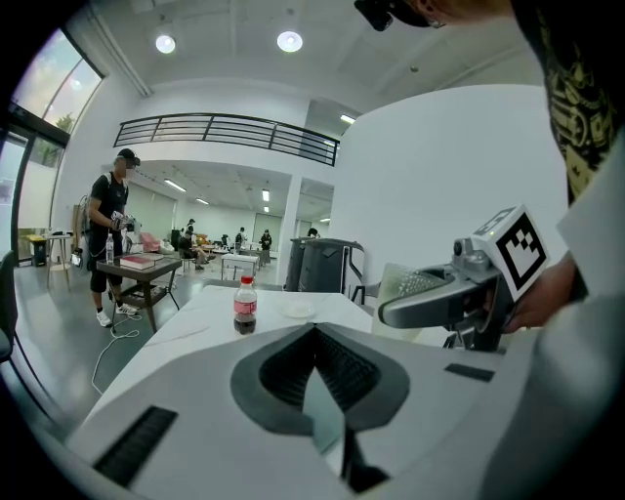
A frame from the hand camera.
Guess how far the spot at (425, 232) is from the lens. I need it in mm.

1132

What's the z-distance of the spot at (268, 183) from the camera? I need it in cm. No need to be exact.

382

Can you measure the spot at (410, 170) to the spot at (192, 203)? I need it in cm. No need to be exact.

707

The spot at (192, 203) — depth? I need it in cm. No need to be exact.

492

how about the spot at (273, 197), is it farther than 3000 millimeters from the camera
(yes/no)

Yes

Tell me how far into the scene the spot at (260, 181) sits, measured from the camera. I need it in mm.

3693

